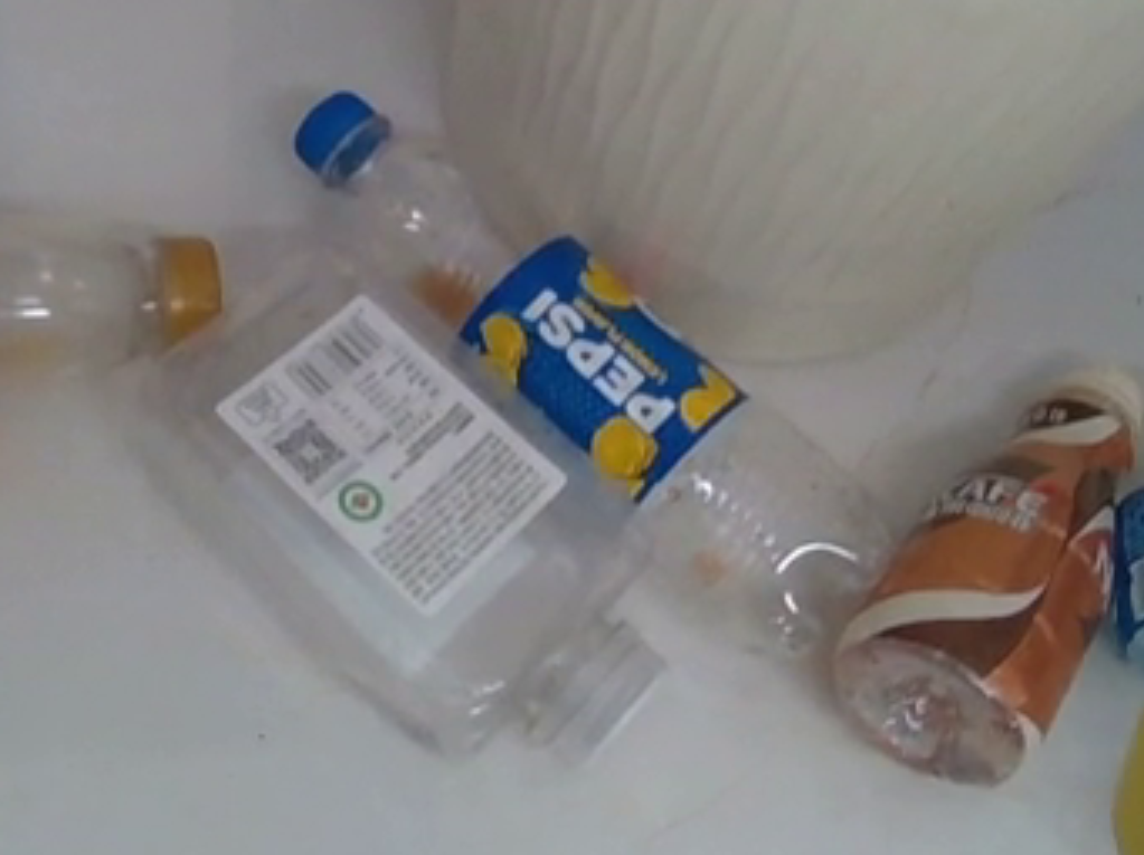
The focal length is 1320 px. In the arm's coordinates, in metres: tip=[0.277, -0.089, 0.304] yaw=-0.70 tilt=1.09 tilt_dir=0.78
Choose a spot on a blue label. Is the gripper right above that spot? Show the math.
Blue label: pixel (561, 330)
Going straight down, the gripper lands: below the picture
Offset right in the picture ≈ 0.072 m
Offset up in the picture ≈ 0.195 m
Picture right, in the arm's axes = (cos(yaw), sin(yaw)) = (cos(-0.70), sin(-0.70)) = (0.765, -0.644)
Picture up, in the arm's axes = (-sin(yaw), cos(yaw)) = (0.644, 0.765)
Move = offset right * picture right + offset up * picture up = 0.072 * (0.765, -0.644) + 0.195 * (0.644, 0.765) = (0.181, 0.103) m
Goal = tip + move = (0.277, -0.089) + (0.181, 0.103) = (0.458, 0.014) m
Distance to move = sqrt(0.181^2 + 0.103^2) = 0.208 m
Lined up (within 0.02 m)? 0.208 >= 0.02, so no
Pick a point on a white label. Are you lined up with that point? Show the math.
White label: pixel (360, 420)
Going straight down, the gripper lands: below the picture
Offset right in the picture ≈ 0.013 m
Offset up in the picture ≈ 0.164 m
Picture right, in the arm's axes = (cos(yaw), sin(yaw)) = (cos(-0.70), sin(-0.70)) = (0.765, -0.644)
Picture up, in the arm's axes = (-sin(yaw), cos(yaw)) = (0.644, 0.765)
Move = offset right * picture right + offset up * picture up = 0.013 * (0.765, -0.644) + 0.164 * (0.644, 0.765) = (0.116, 0.117) m
Goal = tip + move = (0.277, -0.089) + (0.116, 0.117) = (0.393, 0.028) m
Distance to move = sqrt(0.116^2 + 0.117^2) = 0.165 m
Lined up (within 0.02 m)? 0.165 >= 0.02, so no
